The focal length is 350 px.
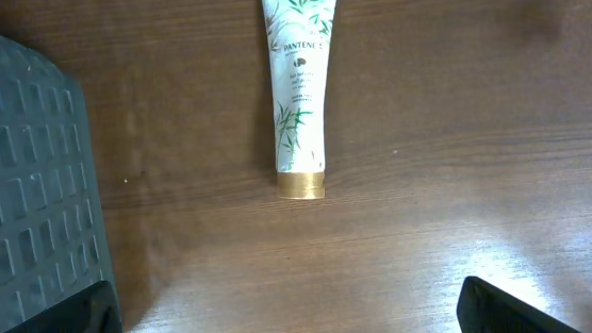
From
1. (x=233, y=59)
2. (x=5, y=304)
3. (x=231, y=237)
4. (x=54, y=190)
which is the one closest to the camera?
(x=5, y=304)

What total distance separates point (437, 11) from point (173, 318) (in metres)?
0.449

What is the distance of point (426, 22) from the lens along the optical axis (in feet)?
1.191

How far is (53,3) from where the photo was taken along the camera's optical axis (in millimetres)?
352

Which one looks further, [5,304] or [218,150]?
[218,150]

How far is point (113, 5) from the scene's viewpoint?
1.160 feet

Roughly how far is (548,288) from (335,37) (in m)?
0.380

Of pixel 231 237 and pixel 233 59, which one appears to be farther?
pixel 231 237

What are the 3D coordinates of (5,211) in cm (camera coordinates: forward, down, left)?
(22.1, 2.9, 19.1)

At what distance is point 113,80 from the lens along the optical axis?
1.189 ft

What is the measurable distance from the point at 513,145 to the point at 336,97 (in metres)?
0.202

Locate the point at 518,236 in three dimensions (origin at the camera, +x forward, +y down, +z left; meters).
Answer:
(0.394, 0.081, -0.254)

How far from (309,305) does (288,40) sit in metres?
0.291

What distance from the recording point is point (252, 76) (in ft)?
1.200

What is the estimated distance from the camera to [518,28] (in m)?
0.366

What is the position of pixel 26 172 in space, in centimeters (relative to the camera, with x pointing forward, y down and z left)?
(24.6, 0.5, 19.7)

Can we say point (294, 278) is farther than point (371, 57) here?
Yes

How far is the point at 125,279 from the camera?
0.390 m

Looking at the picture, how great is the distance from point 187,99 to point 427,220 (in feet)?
0.969

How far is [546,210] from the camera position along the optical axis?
391mm

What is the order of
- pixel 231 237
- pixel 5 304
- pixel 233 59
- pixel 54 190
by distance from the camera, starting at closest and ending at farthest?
pixel 5 304 → pixel 54 190 → pixel 233 59 → pixel 231 237

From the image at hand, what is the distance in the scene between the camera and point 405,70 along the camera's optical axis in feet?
1.210

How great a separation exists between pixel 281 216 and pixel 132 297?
0.653 ft
